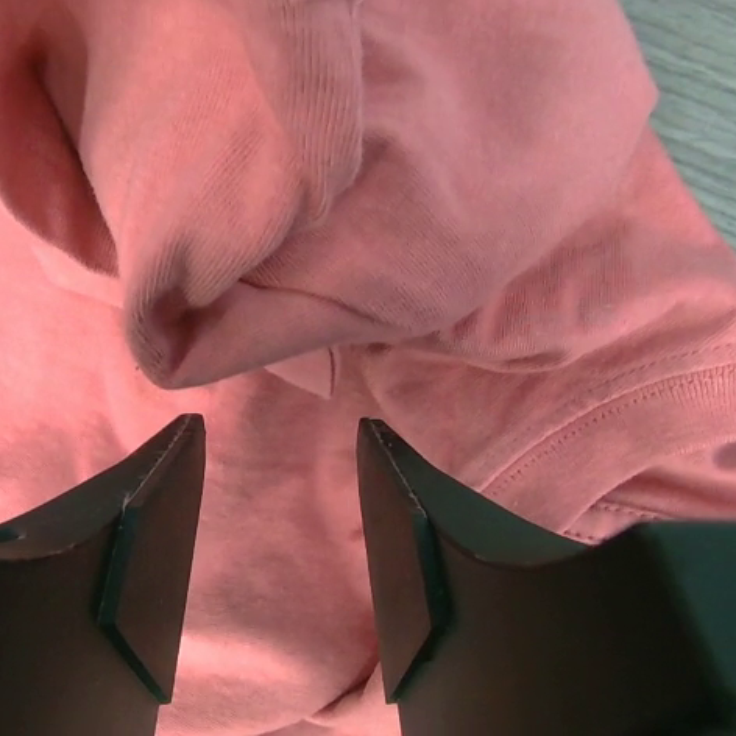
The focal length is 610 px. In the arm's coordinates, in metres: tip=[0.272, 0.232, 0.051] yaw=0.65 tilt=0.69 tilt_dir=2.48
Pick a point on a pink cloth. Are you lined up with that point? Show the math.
Pink cloth: at (88, 240)
Going straight down, the gripper lands at: (299, 404)
Error right in the image ≈ -0.031 m
Error up in the image ≈ 0.047 m
Image right, in the arm's axes = (cos(yaw), sin(yaw)) = (cos(0.65), sin(0.65)) = (0.796, 0.605)
Image up, in the arm's axes = (-sin(yaw), cos(yaw)) = (-0.605, 0.796)
Move = error right × image right + error up × image up = -0.031 × (0.796, 0.605) + 0.047 × (-0.605, 0.796) = (-0.053, 0.019) m
Goal = tip + move = (0.272, 0.232) + (-0.053, 0.019) = (0.219, 0.251) m
Length of the move = √((-0.053)² + 0.019²) = 0.056 m
Lined up (within 0.02 m)? 0.056 ≥ 0.02, so no
